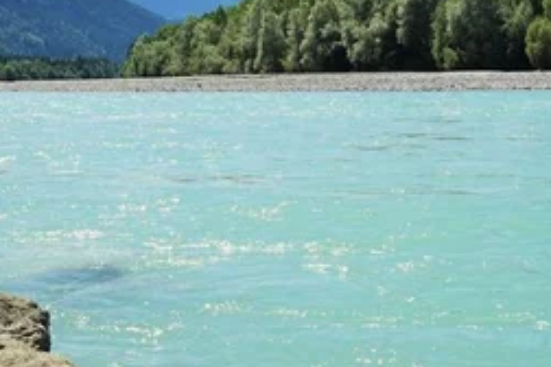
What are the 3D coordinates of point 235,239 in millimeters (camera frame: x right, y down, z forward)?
(-514, 707, 13606)

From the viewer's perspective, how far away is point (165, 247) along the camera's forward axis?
13.1 meters

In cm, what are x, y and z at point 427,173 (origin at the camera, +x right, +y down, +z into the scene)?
(293, -19, 2075)

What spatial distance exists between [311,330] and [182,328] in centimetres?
108

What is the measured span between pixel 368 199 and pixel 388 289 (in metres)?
6.89

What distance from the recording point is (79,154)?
28551mm

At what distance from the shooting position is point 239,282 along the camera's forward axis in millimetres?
10807

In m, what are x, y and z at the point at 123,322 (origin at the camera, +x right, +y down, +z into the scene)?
(-1.30, 1.19, 9.19)

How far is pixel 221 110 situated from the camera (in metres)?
50.7

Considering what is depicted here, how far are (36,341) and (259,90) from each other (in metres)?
71.9

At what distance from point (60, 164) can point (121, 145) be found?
5.74 metres

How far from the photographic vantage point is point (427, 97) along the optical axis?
186 ft

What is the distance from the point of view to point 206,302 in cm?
992

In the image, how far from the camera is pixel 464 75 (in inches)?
2841

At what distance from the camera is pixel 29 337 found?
170 inches

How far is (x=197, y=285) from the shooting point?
10741 millimetres
